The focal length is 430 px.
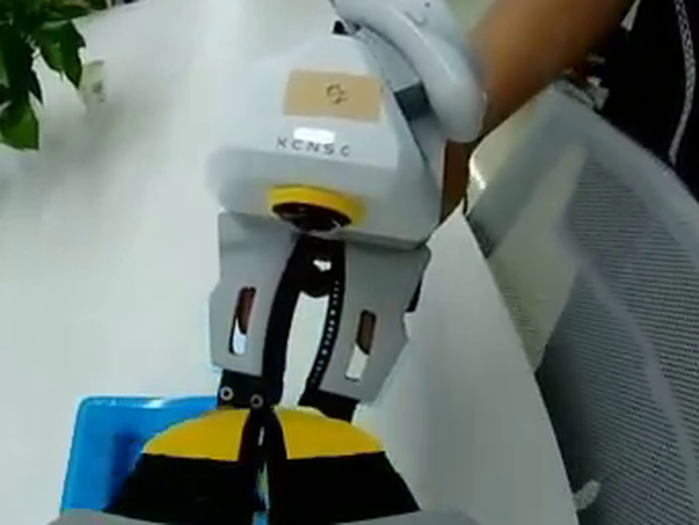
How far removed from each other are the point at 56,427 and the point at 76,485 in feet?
0.308

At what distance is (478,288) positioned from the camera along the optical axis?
0.390 m

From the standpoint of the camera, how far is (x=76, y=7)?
0.430 metres

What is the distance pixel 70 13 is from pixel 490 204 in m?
0.579

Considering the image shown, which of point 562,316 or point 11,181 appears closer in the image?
point 562,316

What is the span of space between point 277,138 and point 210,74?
0.734 metres

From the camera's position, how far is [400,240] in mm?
155

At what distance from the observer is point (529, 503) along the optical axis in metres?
0.258

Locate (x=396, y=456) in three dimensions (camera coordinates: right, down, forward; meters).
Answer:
(0.039, 0.138, 0.288)

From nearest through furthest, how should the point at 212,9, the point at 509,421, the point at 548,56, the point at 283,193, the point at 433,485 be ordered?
1. the point at 283,193
2. the point at 548,56
3. the point at 433,485
4. the point at 509,421
5. the point at 212,9

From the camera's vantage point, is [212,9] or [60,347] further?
[212,9]

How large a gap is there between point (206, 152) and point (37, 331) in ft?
1.044

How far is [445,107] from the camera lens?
0.110 metres

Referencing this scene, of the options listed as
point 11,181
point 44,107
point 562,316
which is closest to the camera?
point 562,316

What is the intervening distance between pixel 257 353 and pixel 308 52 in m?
0.110

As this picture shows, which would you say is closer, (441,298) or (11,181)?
(441,298)

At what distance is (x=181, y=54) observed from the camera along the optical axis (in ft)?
2.660

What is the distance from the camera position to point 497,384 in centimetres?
32.5

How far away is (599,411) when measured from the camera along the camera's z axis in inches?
12.80

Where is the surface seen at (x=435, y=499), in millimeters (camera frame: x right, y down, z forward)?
(67, 163, 265)

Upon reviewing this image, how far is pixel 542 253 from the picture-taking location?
1.308 ft

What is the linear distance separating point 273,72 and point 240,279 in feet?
0.279

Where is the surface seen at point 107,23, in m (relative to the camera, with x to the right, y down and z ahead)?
(-0.782, -0.800, 1.117)
